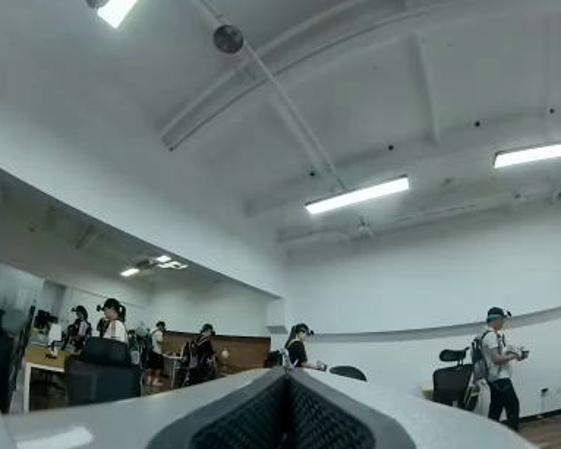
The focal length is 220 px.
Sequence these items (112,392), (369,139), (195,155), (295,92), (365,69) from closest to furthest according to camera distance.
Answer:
(112,392)
(365,69)
(295,92)
(369,139)
(195,155)

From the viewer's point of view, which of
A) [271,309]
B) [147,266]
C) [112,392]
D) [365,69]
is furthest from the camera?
[147,266]

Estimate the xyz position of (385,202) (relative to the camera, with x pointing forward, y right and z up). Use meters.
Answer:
(3.033, 1.526, 0.351)

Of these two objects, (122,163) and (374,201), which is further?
(374,201)

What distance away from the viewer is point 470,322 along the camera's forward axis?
2.128 m

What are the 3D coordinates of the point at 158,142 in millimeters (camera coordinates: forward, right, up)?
(2458, -1452, 1020)

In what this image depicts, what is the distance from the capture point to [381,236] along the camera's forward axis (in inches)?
132.88

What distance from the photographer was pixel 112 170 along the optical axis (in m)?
1.922

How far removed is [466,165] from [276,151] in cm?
242.8

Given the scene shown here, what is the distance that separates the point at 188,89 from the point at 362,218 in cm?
266.0

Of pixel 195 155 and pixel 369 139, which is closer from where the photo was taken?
pixel 369 139

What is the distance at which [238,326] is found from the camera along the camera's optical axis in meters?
4.090

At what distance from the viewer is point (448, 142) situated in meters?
2.116

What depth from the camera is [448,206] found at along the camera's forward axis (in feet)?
8.642

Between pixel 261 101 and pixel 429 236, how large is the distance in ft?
9.549

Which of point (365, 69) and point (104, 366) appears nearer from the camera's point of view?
point (104, 366)

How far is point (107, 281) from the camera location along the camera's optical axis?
4.579 m

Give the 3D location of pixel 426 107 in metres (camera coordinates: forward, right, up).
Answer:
(1.947, 1.489, 1.272)

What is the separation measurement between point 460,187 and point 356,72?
83.96 inches

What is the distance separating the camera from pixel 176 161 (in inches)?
103.43

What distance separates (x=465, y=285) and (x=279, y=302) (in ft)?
9.636

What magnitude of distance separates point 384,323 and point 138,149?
3875 mm

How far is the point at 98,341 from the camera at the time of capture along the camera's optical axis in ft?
3.462
